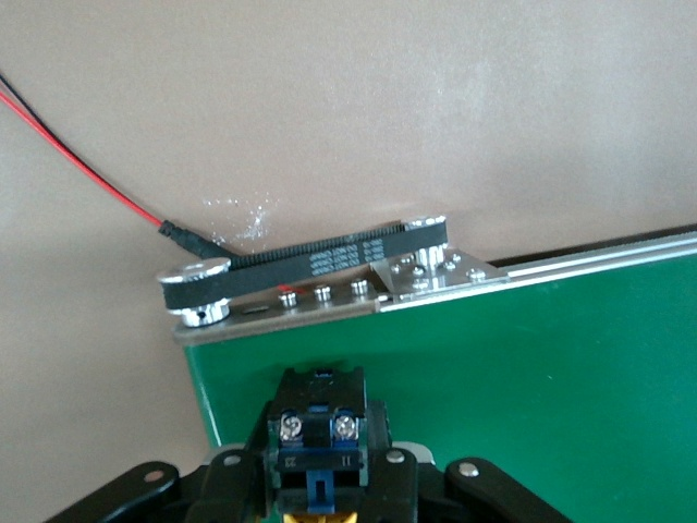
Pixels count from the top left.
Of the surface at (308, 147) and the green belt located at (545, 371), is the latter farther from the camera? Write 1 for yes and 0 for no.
0
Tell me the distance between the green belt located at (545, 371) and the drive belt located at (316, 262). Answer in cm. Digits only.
10.8
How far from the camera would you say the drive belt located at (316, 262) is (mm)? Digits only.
171
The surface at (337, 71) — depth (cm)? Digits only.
20.7
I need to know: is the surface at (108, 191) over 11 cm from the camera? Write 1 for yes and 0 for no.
1
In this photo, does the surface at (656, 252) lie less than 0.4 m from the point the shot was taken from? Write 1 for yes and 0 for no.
1
